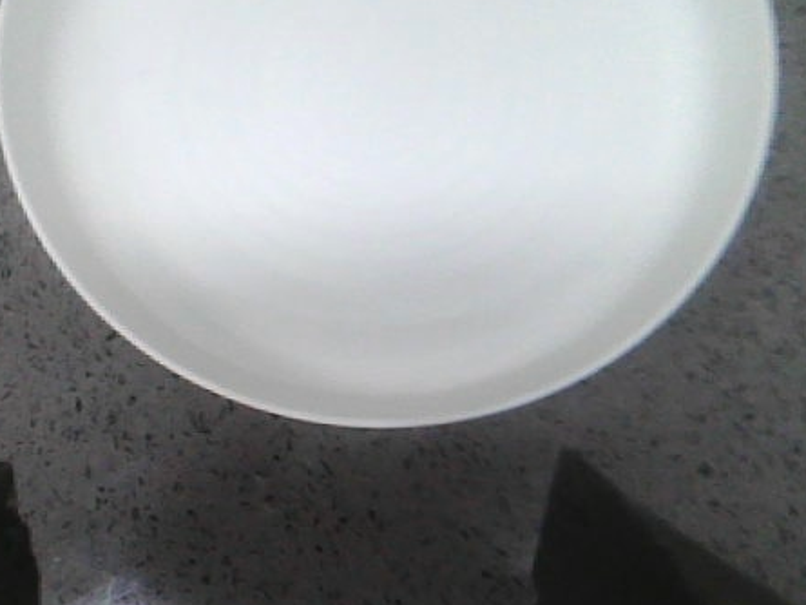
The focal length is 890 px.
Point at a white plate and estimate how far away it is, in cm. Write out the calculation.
Location: (375, 178)
Edges: (15, 179), (756, 179)
Size in pixels = 756 − 15 = 741 px
Physical size ≈ 17.4 cm
Depth = focal length × physical size ÷ size in pixels = 890 × 17.4 ÷ 741 = 20.9 cm
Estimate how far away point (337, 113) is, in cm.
23.4
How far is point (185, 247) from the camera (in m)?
0.23
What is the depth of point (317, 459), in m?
0.22
